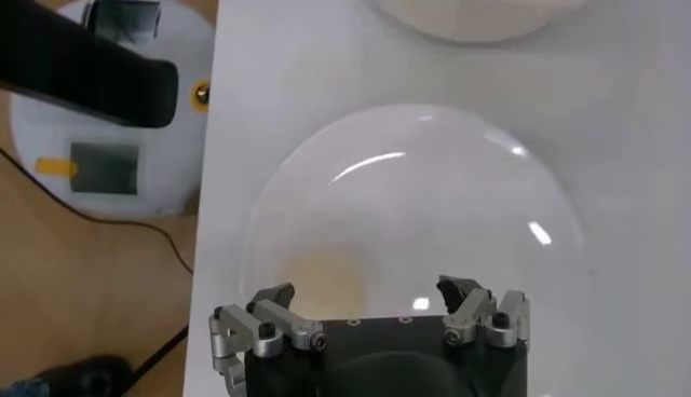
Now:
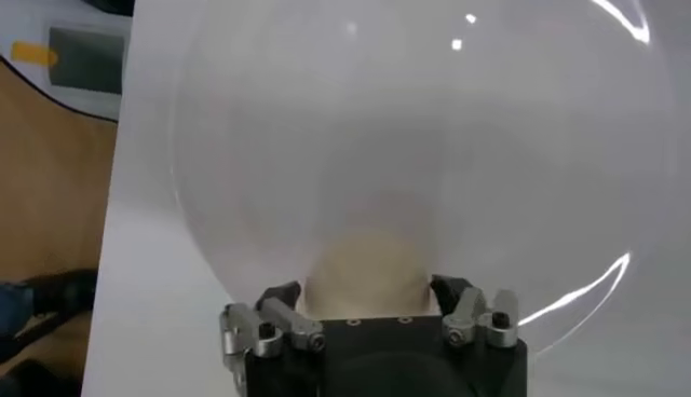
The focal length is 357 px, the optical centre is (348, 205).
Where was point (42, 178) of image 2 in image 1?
[54, 270]
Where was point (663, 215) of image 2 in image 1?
[586, 310]
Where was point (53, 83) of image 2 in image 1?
[74, 190]
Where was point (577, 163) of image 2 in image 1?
[522, 281]
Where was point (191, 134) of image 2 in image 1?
[250, 289]
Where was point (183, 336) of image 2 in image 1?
out of view
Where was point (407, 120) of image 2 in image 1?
[401, 261]
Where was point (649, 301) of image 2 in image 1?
[586, 373]
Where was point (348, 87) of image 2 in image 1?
[358, 243]
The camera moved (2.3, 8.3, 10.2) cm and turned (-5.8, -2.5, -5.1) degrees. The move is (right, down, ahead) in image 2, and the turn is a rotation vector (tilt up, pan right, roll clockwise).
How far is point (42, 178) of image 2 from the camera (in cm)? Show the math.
Same point in image 1: (54, 270)
Lens distortion: small
Corrected for the turn = (54, 270) rotated by (5.8, 2.5, 5.1) degrees = (79, 207)
Disparity in x = 79 - 42 = 37 px
Pixels from centre = 79 - 348 = -269 px
Depth = (focal length * move right - pixels from centre * move ahead) / disparity = (357 * 2.3 - (-269) * 10.2) / 37 = (821.1 - (-2743.8)) / 37 = 3564.9 / 37 = 96.3 cm
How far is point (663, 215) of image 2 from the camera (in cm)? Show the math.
Same point in image 1: (586, 310)
Lens distortion: small
Corrected for the turn = (586, 310) rotated by (5.8, 2.5, 5.1) degrees = (593, 296)
Disparity in y = 296 - 215 = 81 px
Pixels from centre = 296 - 205 = 91 px
Depth = (focal length * move down - pixels from centre * move ahead) / disparity = (357 * 8.3 - 91 * 10.2) / 81 = (2963.1 - 928.2) / 81 = 2034.9 / 81 = 25.1 cm
